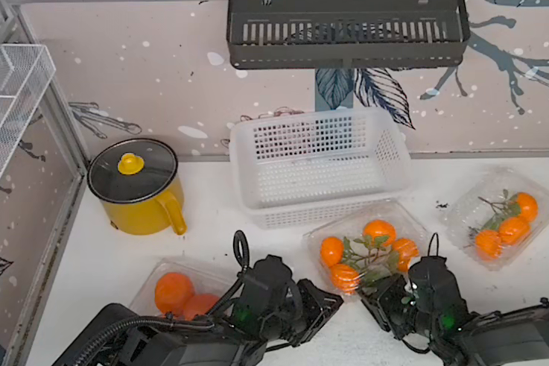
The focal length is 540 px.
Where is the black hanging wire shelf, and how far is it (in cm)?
(266, 31), 95.6 cm
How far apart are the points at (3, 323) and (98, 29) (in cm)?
56.8
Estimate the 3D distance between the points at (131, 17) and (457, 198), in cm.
72.9
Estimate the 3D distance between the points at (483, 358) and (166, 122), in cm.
83.9
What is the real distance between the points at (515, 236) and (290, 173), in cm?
48.5
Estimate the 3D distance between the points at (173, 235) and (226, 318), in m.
0.344
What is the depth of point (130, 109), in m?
1.173
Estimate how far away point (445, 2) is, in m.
0.948
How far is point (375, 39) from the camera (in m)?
1.069
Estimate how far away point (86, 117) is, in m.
1.192
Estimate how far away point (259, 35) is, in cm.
95.0
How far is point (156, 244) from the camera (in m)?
1.093
